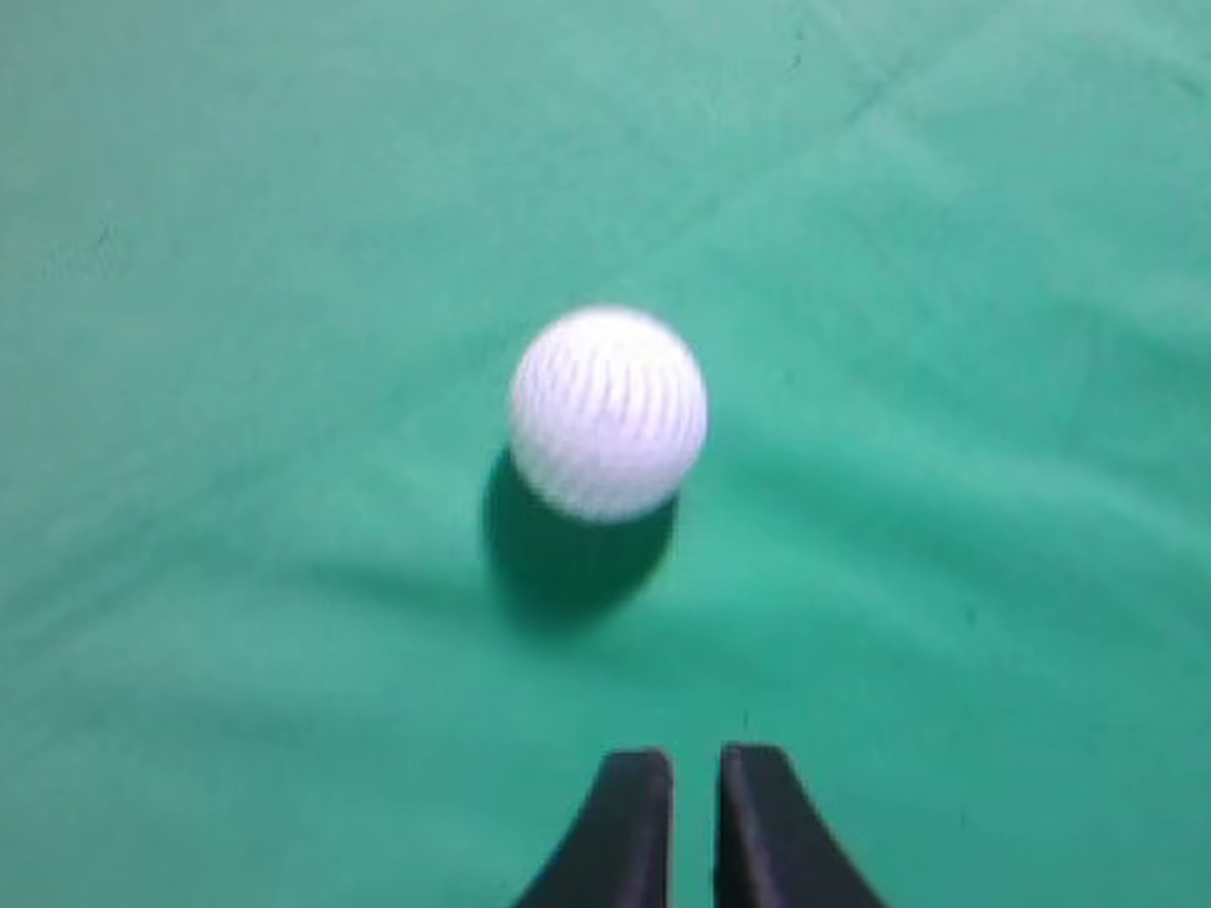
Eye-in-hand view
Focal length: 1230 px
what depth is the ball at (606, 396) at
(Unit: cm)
~22.9cm
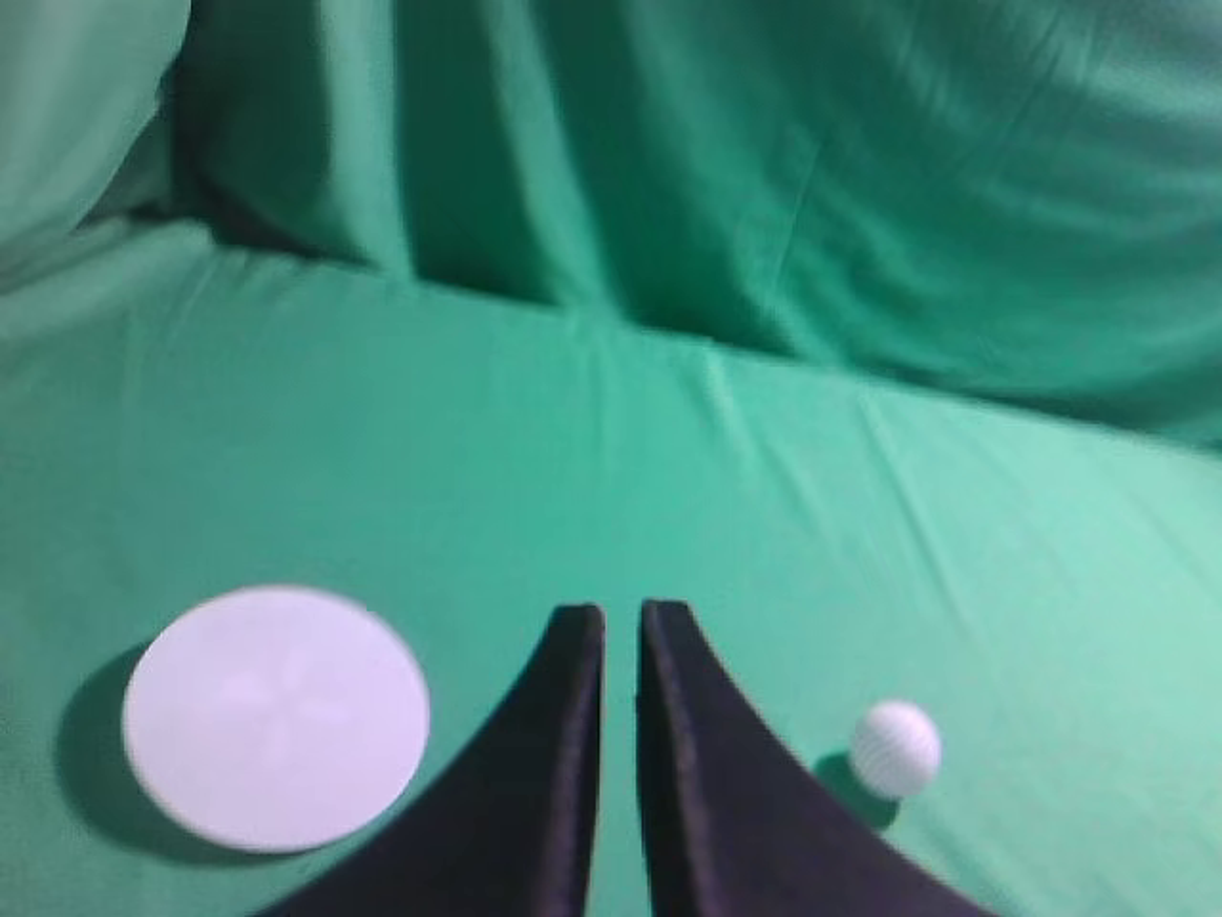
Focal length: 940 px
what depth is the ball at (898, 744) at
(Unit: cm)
~41.9cm
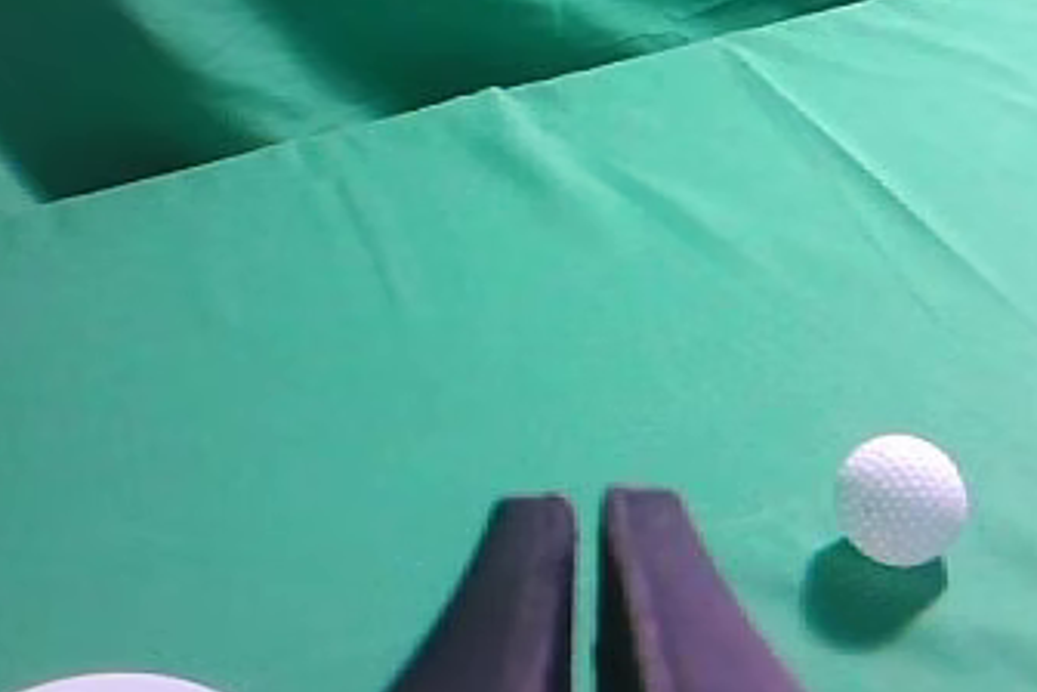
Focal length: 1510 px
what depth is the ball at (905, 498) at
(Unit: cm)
~46.1cm
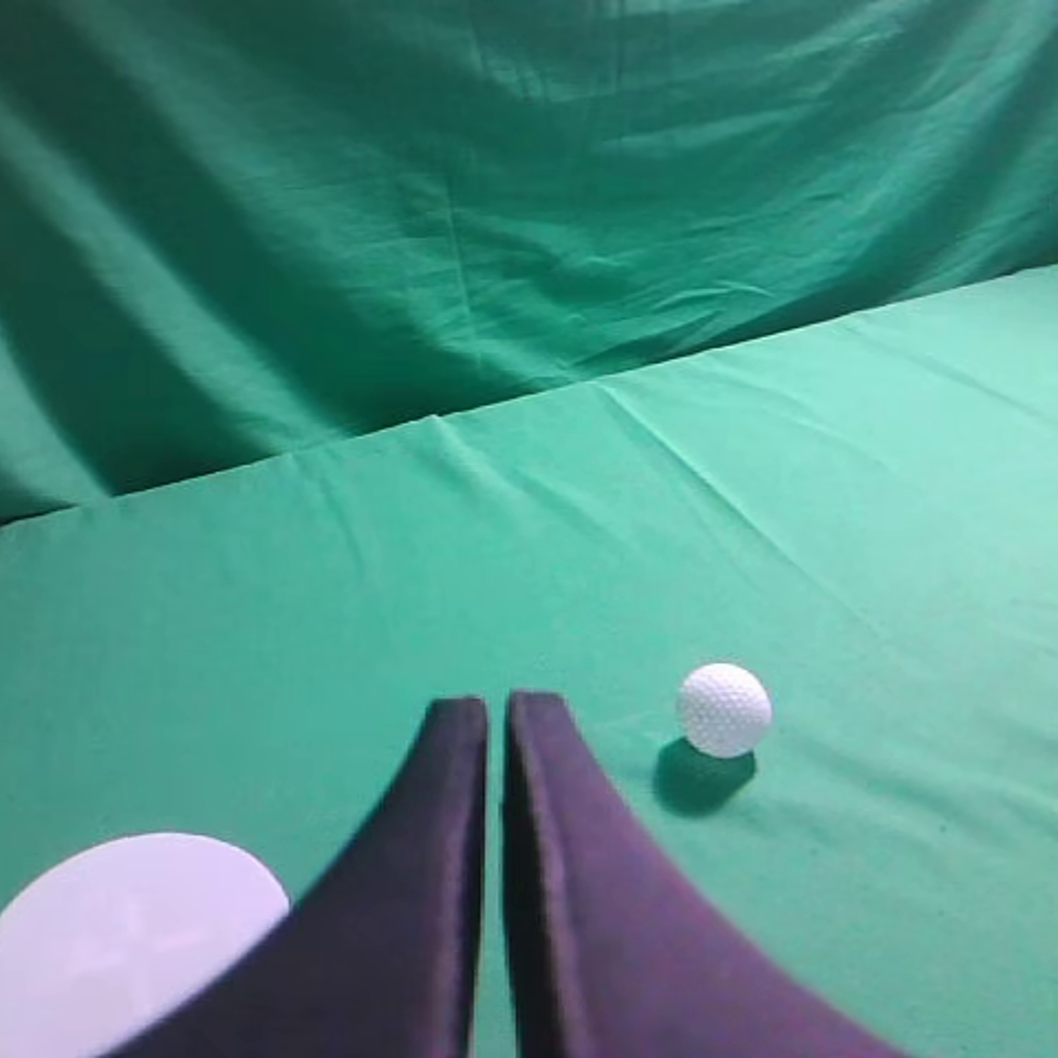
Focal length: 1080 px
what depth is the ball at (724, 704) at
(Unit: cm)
~46.2cm
